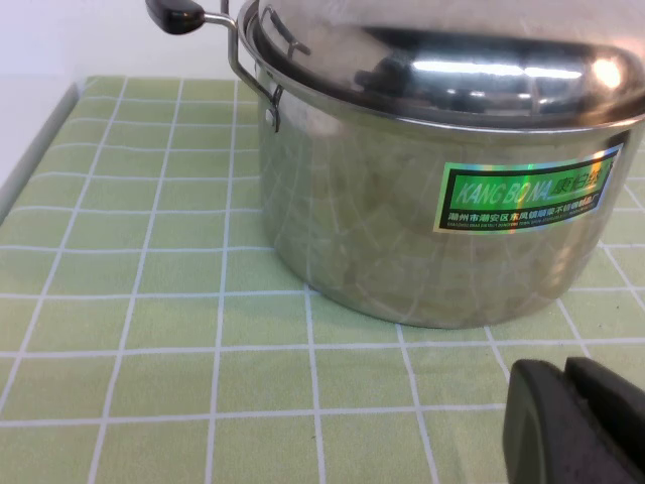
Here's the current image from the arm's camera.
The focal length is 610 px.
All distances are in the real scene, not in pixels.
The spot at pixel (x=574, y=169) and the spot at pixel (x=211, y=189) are 27 cm apart.
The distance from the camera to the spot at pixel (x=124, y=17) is 57 cm.
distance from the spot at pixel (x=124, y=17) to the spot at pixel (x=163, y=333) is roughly 36 cm
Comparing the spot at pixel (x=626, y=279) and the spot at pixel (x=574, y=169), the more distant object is the spot at pixel (x=626, y=279).
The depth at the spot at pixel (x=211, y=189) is 46 cm.
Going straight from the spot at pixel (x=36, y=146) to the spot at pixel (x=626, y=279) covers 47 cm.
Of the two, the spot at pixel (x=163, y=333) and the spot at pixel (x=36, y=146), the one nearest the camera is the spot at pixel (x=163, y=333).
